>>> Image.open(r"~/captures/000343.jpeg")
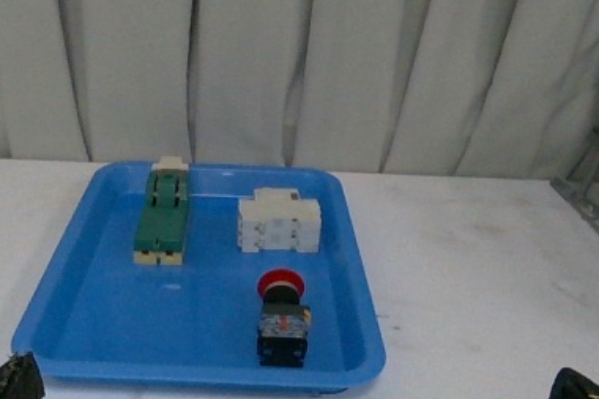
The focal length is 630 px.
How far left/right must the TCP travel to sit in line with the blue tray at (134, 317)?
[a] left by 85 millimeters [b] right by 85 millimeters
[a]
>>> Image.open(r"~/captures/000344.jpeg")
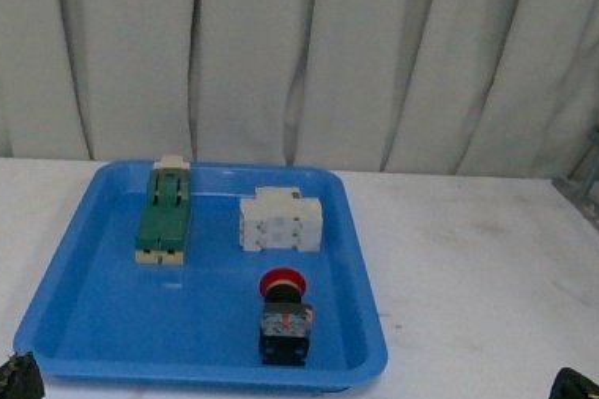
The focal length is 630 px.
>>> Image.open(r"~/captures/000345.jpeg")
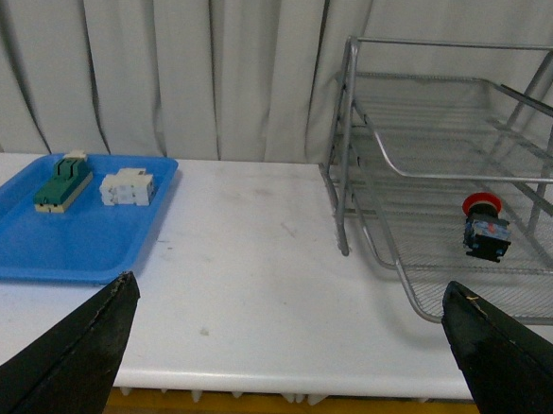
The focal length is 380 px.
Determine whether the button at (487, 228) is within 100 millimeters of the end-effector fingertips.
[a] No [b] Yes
[a]
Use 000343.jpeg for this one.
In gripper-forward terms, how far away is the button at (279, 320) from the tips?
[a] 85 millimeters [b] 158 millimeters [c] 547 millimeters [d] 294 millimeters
[d]
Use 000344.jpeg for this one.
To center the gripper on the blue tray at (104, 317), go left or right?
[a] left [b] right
[a]
